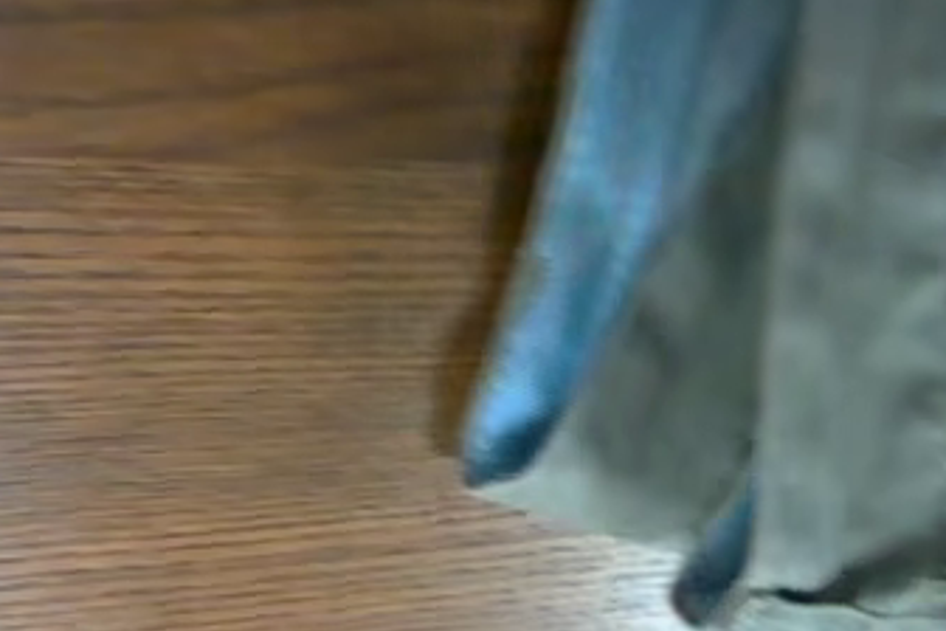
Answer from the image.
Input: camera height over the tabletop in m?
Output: 0.130 m
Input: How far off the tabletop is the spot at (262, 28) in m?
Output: 0.000 m
